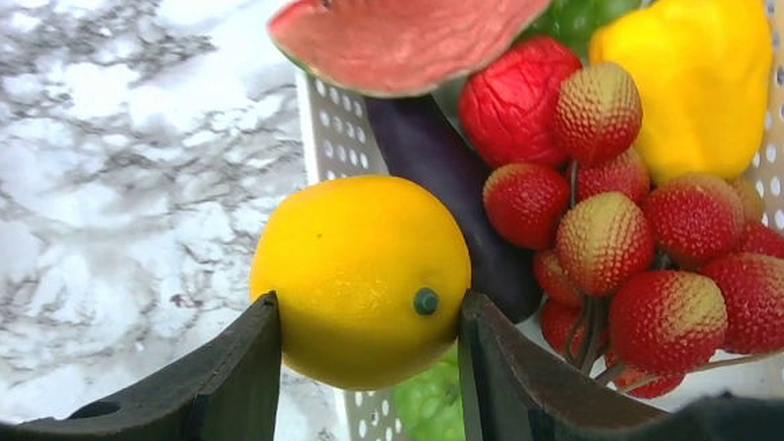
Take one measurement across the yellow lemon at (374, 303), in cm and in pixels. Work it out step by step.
True span ≈ 5.9 cm
Edges: (315, 184), (411, 376)
Span in pixels = sqrt((411 - 315)^2 + (376 - 184)^2) = 215 px
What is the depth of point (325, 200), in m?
0.142
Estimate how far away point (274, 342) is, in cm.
11.1
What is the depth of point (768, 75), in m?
0.218
